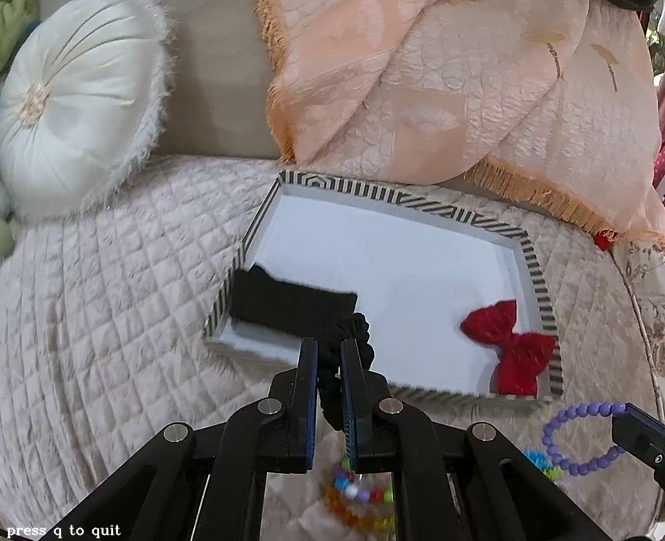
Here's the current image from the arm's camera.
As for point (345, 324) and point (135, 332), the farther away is point (135, 332).
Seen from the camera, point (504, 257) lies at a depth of 13.9 inches.
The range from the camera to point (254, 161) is 17.9 inches.
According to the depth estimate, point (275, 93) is 12.8 inches from the camera.
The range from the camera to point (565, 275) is 13.9 inches.
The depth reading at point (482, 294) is 12.2 inches.
